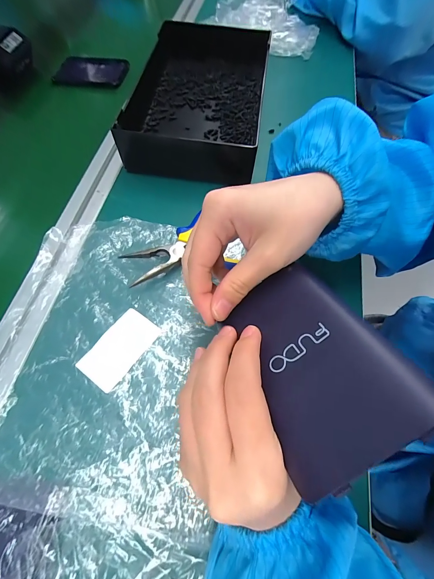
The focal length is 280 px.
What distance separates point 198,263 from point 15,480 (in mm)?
203

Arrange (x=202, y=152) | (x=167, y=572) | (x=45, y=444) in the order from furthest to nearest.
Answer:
(x=202, y=152)
(x=45, y=444)
(x=167, y=572)

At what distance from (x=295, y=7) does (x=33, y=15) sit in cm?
113.1

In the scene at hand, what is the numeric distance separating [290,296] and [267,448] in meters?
0.082

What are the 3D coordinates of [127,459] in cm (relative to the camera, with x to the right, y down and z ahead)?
(-6.9, 13.1, 21.5)

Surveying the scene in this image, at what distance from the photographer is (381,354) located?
126 mm

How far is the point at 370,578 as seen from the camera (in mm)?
146

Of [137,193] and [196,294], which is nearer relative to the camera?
[196,294]

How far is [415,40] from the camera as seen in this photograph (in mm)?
471

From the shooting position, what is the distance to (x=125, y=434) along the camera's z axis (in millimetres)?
224

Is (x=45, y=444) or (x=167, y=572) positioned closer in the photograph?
(x=167, y=572)

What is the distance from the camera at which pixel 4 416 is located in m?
0.221

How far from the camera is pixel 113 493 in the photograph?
20.1 cm

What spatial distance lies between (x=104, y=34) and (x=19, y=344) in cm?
152.8

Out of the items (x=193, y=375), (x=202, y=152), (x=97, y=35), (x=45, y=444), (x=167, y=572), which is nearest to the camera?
(x=193, y=375)

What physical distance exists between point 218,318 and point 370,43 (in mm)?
590

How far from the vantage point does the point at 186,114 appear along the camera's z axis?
394 millimetres

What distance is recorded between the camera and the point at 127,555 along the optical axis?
180 mm

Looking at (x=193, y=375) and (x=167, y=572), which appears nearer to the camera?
(x=193, y=375)

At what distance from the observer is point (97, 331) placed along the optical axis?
25.8 centimetres

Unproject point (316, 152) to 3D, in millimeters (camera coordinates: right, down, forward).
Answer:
(67, -92, 187)

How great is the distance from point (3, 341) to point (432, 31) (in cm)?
76.5

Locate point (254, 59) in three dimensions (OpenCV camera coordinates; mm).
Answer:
(57, -352, 426)
